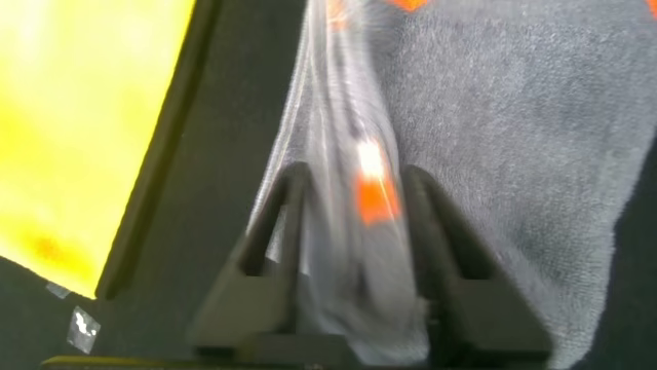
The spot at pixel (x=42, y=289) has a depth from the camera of 8 in.
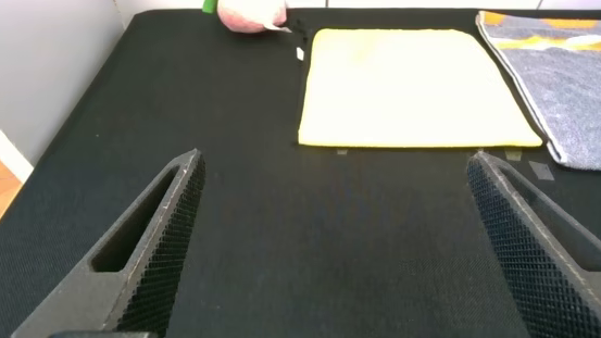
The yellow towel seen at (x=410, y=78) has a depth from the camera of 20 in.
